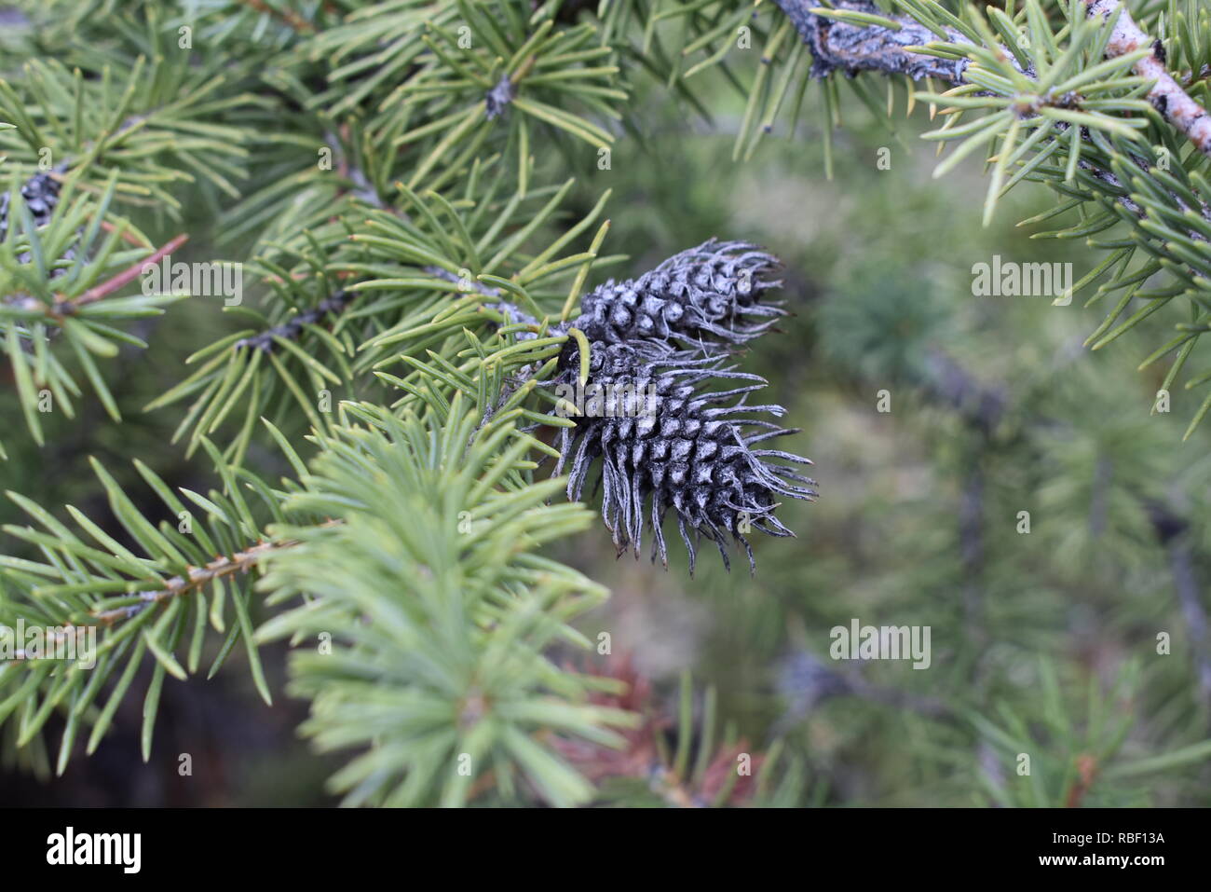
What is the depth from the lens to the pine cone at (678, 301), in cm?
65.1
